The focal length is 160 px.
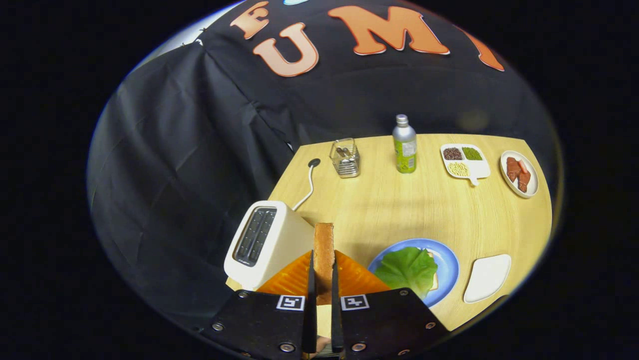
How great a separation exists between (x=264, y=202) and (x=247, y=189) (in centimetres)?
69.9

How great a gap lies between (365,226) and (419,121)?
0.536 metres

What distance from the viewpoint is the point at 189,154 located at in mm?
625

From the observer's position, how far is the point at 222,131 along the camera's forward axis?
0.784 meters

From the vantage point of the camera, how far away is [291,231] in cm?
31.9

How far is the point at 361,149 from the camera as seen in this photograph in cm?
62.0

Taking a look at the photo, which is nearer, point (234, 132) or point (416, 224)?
point (416, 224)

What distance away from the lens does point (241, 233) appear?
31.0 centimetres

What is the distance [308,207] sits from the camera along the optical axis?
0.529 metres

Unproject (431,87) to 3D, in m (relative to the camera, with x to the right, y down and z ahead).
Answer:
(0.394, -0.416, 0.389)

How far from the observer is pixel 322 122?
825 mm

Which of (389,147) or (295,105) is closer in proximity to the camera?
(389,147)

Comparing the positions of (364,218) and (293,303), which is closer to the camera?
(293,303)

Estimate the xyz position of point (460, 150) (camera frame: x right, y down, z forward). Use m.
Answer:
(0.449, -0.134, 0.389)

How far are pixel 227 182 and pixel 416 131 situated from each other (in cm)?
102.3

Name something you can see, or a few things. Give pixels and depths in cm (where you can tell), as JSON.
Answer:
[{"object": "bottle", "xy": [404, 145], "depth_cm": 37.1}, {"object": "wire basket", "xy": [345, 158]}, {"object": "leafy greens", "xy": [406, 269], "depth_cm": 25.8}, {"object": "white tray", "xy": [488, 278]}, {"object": "white toaster", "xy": [267, 243], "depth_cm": 26.8}, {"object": "blue plate", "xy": [444, 260], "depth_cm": 24.0}]

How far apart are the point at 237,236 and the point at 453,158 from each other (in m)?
0.641

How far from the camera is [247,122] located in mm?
845
